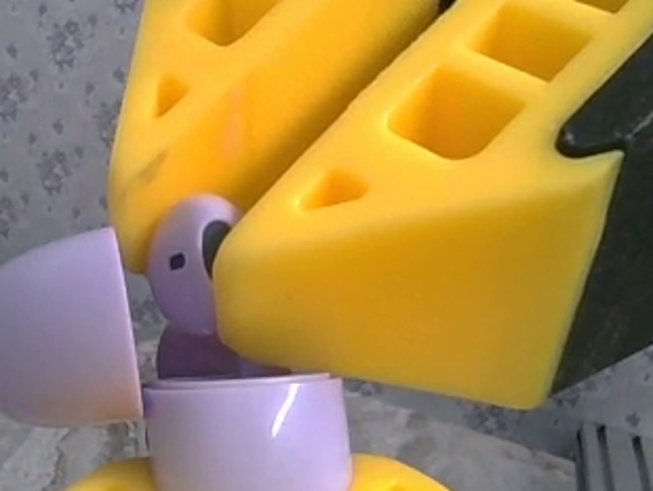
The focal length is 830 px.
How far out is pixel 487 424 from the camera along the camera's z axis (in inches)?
30.79

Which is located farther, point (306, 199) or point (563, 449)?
point (563, 449)

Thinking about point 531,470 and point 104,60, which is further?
point 104,60

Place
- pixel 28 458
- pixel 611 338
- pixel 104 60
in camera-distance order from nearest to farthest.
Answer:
pixel 611 338 < pixel 28 458 < pixel 104 60

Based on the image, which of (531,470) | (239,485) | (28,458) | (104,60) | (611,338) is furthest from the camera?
(104,60)

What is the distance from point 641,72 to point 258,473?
5.1cm

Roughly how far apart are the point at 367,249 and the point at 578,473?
681 mm

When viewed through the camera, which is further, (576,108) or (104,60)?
(104,60)

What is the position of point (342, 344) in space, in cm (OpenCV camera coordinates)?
(0.1, 1.0, 8.6)

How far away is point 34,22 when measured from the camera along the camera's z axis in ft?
2.492

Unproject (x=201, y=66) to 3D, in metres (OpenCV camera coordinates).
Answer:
(-0.015, -0.021, 0.095)

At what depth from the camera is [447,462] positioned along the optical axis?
0.662m

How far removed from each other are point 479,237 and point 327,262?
14 mm

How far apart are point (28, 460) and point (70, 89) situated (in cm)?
37.3

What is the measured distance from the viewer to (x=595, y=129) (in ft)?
0.248

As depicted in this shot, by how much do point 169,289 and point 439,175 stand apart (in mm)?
31

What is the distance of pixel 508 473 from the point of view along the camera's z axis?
0.669 metres

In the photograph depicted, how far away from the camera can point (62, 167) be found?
0.803 metres

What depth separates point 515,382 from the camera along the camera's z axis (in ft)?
0.299

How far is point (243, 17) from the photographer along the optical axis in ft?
0.344

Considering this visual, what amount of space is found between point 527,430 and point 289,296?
740 mm

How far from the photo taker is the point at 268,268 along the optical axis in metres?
0.079

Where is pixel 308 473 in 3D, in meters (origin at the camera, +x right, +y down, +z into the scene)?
(-0.002, 0.021, 0.079)
